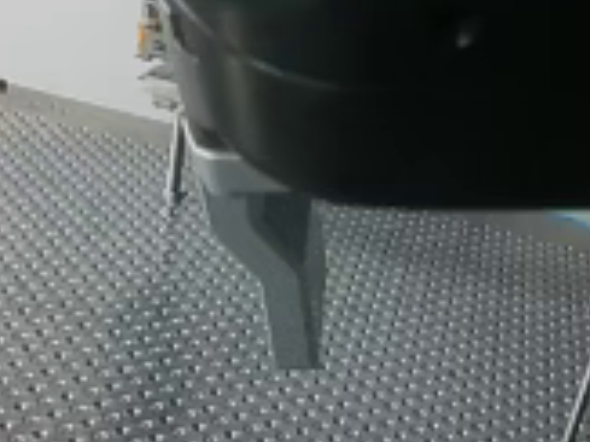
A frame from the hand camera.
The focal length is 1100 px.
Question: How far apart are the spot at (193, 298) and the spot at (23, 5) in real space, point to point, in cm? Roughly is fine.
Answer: Straight line: 88 cm.

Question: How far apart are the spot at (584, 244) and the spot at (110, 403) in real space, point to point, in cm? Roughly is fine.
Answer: Straight line: 52 cm.

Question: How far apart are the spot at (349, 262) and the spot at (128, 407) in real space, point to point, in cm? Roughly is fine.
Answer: Straight line: 28 cm.

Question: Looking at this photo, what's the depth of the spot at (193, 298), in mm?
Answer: It's 802 mm away.

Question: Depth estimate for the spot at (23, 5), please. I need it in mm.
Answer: 1559 mm, roughly.

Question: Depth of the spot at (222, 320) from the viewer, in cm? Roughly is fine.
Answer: About 78 cm.

